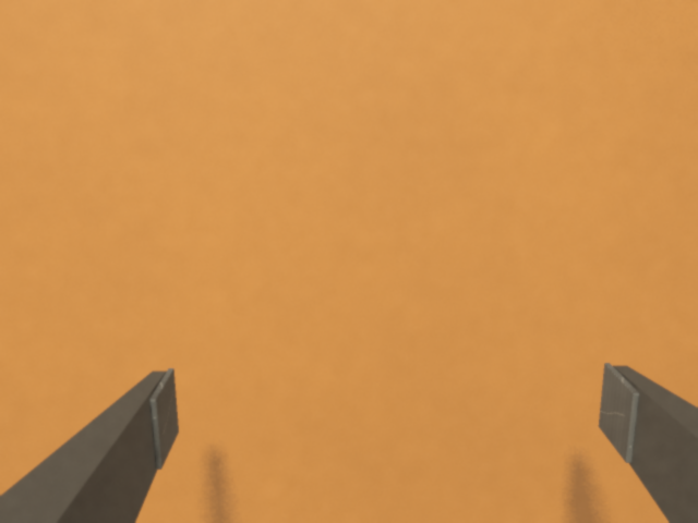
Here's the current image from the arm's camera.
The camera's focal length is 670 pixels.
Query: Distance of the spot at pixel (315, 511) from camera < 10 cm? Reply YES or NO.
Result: NO.
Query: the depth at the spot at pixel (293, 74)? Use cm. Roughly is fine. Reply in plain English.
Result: The range from the camera to the spot at pixel (293, 74) is 15 cm.
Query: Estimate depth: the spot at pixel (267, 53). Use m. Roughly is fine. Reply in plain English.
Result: The spot at pixel (267, 53) appears at a camera distance of 0.15 m.
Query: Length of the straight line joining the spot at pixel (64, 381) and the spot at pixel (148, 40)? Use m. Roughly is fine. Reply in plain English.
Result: The 3D distance between the spot at pixel (64, 381) and the spot at pixel (148, 40) comes to 0.09 m.
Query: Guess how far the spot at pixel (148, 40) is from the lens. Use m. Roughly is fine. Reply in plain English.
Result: From the viewpoint of this photo, the spot at pixel (148, 40) is 0.15 m away.
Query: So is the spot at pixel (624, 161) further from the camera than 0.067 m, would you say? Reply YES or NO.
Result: YES.
